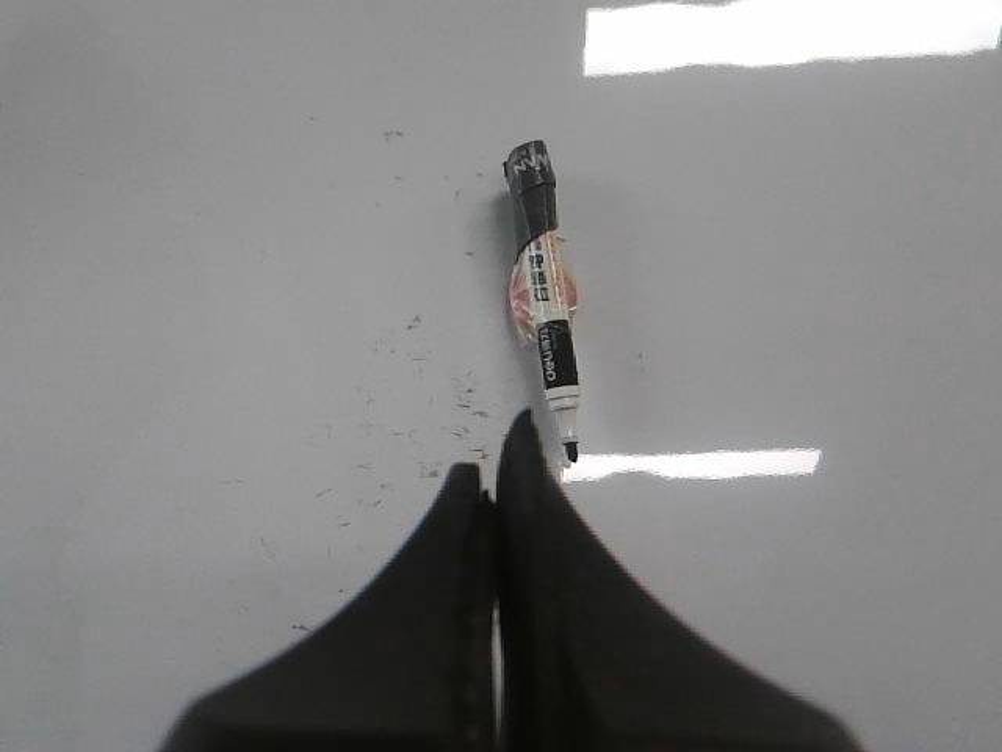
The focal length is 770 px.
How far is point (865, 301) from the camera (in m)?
0.34
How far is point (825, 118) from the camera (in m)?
0.36
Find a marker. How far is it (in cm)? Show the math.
Pixel: (540, 293)
Opposite edges: (537, 141), (547, 399)
Apparent size = √((547 − 537)² + (399 − 141)²) = 258 px
Real size ≈ 11.1 cm
Depth = focal length × real size / apparent size = 770 × 11.1 / 258 = 33.1 cm
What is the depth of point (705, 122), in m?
0.36
